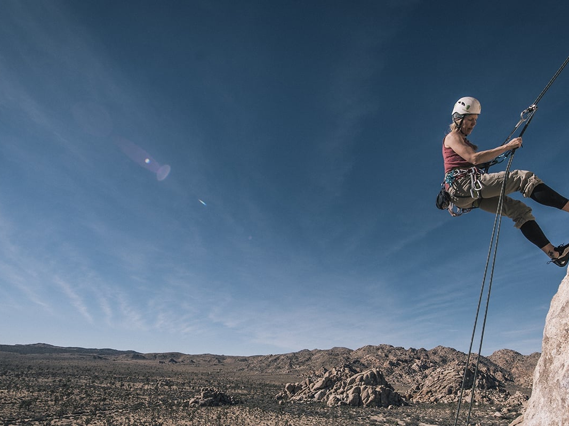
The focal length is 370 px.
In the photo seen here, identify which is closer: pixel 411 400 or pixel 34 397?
pixel 34 397

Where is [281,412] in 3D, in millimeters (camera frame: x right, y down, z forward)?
(-172, 16766, 30689)

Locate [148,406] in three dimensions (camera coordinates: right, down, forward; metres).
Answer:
(-11.66, 16.77, 32.24)

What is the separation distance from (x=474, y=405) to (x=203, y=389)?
27714 mm

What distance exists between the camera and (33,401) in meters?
31.7

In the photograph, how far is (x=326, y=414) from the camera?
30467 millimetres

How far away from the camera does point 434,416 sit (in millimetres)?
29712

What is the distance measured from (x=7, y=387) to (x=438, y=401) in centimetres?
4547

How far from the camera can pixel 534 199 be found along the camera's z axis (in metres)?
4.51

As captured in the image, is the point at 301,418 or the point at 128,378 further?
the point at 128,378

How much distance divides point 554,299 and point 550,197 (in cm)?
128

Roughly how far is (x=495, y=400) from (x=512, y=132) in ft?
140

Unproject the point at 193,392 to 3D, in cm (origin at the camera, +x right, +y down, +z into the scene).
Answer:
(-1066, 2125, 4389)

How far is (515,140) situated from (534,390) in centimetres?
293

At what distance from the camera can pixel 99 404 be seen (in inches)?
1253

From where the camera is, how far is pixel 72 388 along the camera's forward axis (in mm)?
41628

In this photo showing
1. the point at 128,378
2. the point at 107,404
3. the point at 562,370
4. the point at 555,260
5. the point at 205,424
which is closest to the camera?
the point at 562,370

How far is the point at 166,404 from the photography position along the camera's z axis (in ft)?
110

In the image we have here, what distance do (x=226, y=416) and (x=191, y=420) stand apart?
3.02 meters

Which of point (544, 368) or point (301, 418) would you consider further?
point (301, 418)

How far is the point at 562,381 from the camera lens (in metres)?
2.82

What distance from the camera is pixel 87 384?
46.2m

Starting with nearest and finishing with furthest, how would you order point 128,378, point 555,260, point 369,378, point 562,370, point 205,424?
point 562,370 < point 555,260 < point 205,424 < point 369,378 < point 128,378
